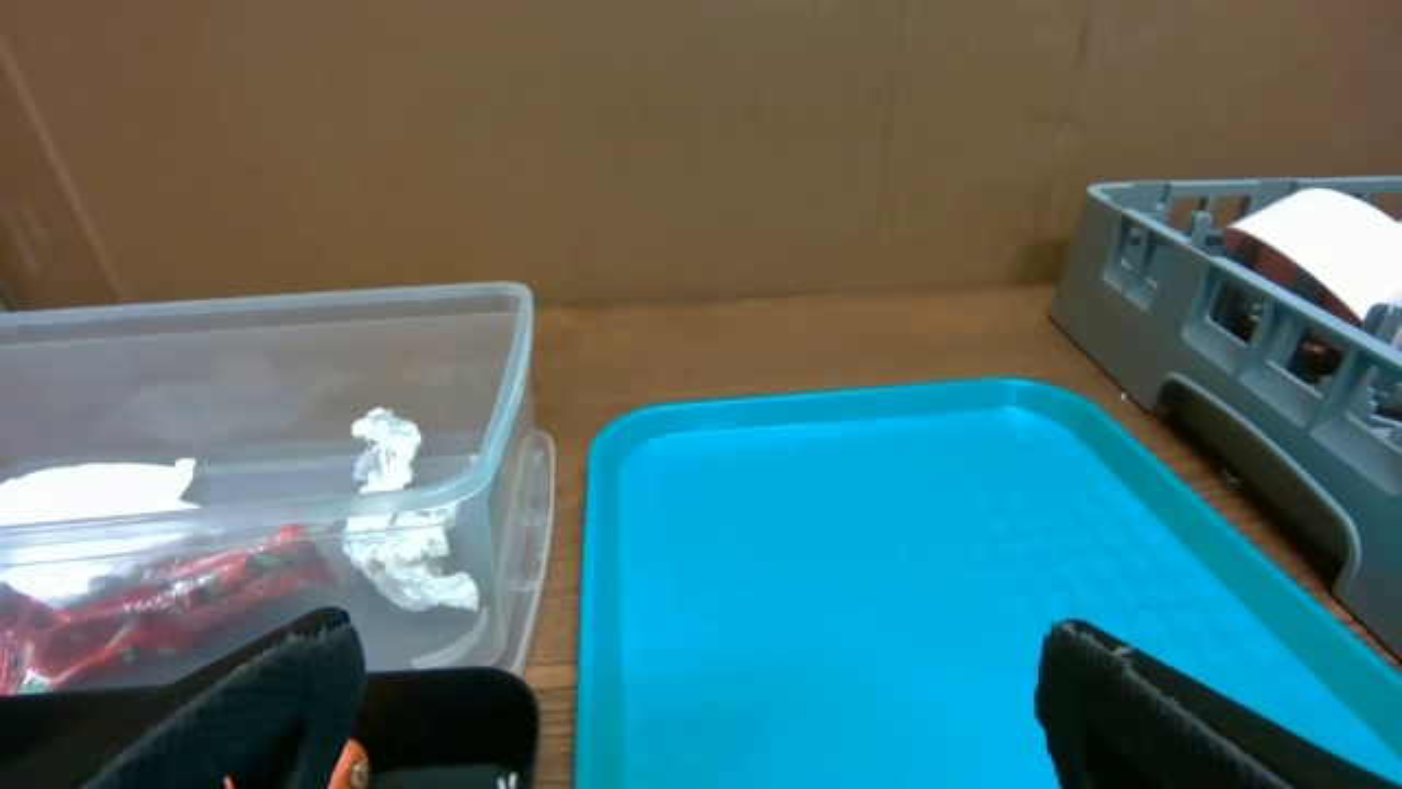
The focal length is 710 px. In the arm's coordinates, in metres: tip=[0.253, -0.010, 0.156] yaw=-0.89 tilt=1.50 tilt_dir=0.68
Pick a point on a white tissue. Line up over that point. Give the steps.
White tissue: pixel (397, 549)
Where the gripper would land: below the picture
Gap right in the picture ≈ -0.103 m
Gap up in the picture ≈ 0.116 m
Picture right, in the arm's axes = (cos(yaw), sin(yaw)) = (cos(-0.89), sin(-0.89)) = (0.629, -0.777)
Picture up, in the arm's axes = (-sin(yaw), cos(yaw)) = (0.777, 0.629)
Move = gap right × picture right + gap up × picture up = -0.103 × (0.629, -0.777) + 0.116 × (0.777, 0.629) = (0.025, 0.153) m
New position = tip + move = (0.253, -0.010) + (0.025, 0.153) = (0.278, 0.143) m
Length of the move = √(0.025² + 0.153²) = 0.155 m
Lined up before moving (within 0.02 m)? 0.155 ≥ 0.02, so no
